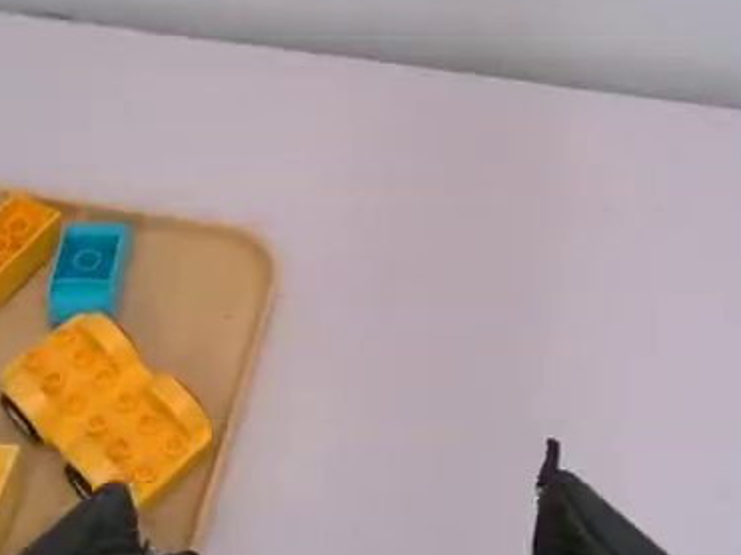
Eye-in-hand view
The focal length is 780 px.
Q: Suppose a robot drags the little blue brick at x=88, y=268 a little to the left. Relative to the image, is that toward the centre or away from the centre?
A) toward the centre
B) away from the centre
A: B
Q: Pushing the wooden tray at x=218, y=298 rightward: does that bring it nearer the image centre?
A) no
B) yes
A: B
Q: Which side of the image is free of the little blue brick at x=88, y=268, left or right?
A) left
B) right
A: B
